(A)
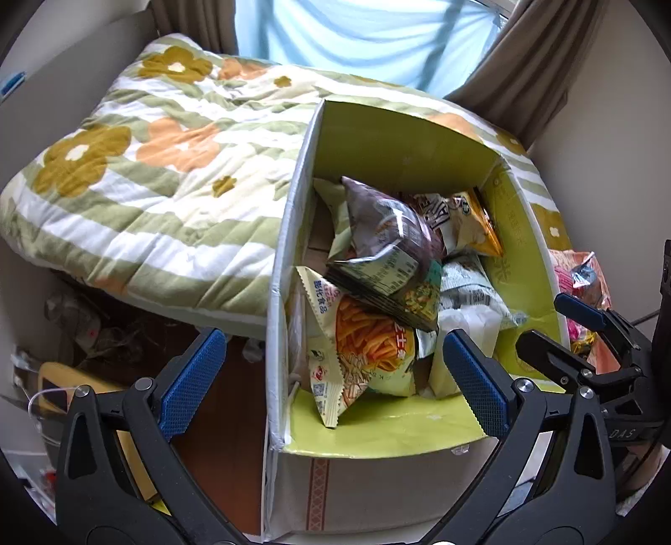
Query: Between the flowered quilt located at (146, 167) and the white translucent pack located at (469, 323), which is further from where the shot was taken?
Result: flowered quilt
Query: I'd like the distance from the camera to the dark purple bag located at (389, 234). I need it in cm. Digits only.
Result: 17.5
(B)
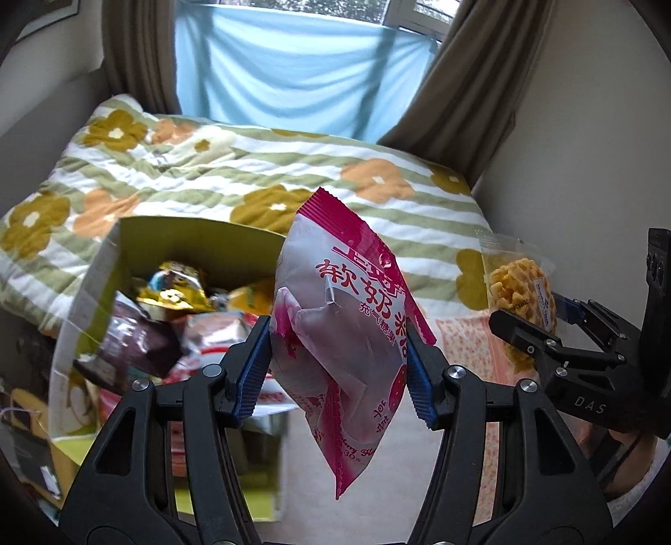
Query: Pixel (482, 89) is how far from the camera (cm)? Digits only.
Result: 93.0
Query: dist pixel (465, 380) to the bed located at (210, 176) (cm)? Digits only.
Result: 100.4
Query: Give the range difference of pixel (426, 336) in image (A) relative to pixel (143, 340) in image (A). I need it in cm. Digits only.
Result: -58.2
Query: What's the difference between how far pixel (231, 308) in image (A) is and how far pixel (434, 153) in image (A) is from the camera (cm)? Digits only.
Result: 15.3
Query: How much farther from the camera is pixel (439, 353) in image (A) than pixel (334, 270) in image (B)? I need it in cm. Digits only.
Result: 13.3
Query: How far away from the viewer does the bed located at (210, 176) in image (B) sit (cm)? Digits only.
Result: 85.8
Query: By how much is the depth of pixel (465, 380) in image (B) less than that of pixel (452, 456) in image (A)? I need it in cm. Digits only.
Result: 14.5
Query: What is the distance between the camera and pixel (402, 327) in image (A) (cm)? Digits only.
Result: 19.7
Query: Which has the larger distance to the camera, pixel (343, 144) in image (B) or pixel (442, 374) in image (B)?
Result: pixel (343, 144) in image (B)
